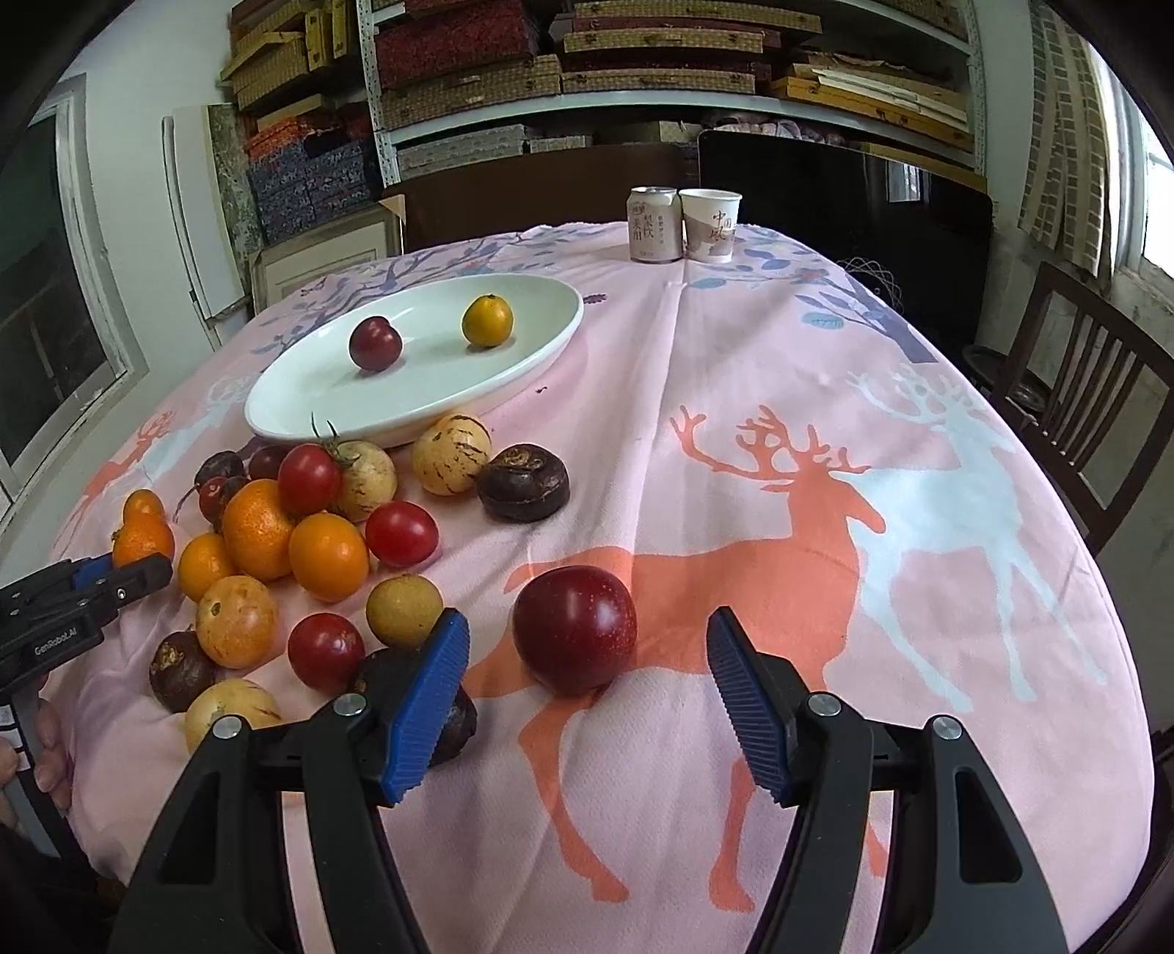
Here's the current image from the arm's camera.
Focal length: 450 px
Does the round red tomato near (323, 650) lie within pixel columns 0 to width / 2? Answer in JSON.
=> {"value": "yes"}
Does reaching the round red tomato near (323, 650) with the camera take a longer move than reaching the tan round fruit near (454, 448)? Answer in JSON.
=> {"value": "no"}
